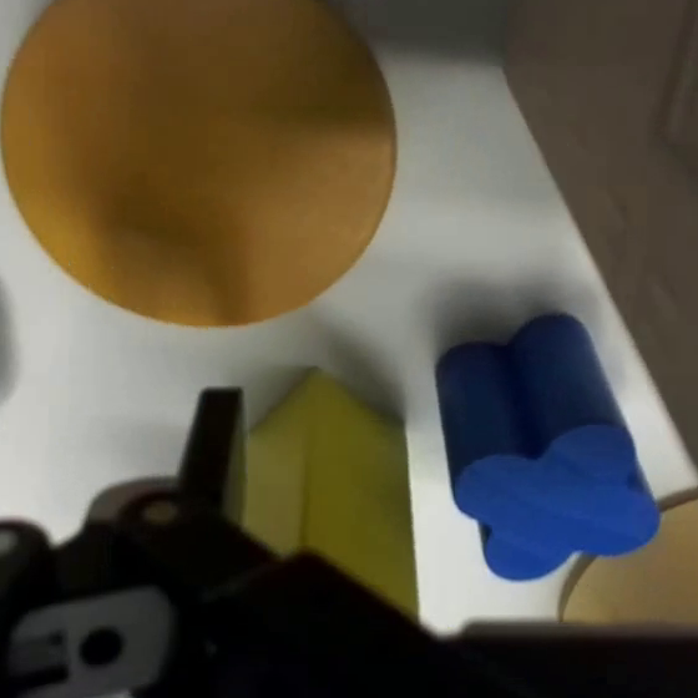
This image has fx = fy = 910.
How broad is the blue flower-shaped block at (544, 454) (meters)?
0.035 m
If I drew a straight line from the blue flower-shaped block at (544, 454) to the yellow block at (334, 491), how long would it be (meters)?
0.041 m
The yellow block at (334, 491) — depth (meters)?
0.179 m
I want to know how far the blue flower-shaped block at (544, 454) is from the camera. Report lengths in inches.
6.8 in
